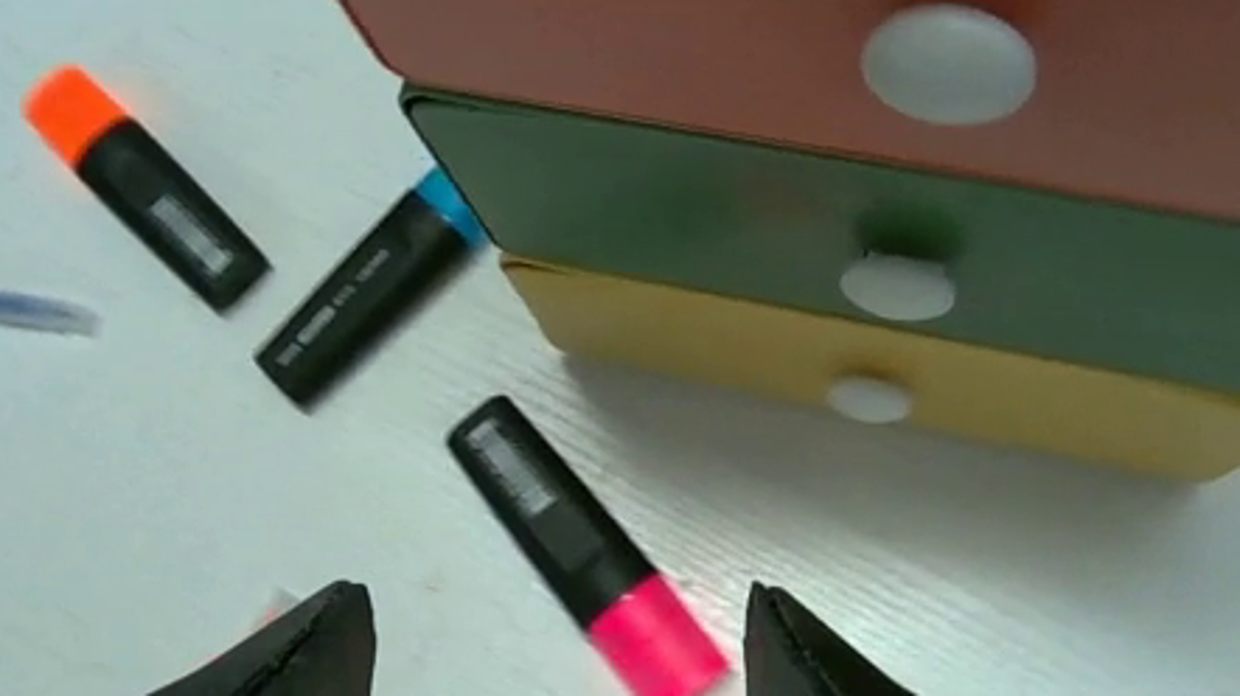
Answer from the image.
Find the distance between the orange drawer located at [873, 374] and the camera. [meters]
0.277
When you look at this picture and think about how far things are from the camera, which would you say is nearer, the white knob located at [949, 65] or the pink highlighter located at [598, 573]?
white knob
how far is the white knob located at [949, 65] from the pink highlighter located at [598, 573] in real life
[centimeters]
19.1
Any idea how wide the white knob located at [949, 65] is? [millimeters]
21
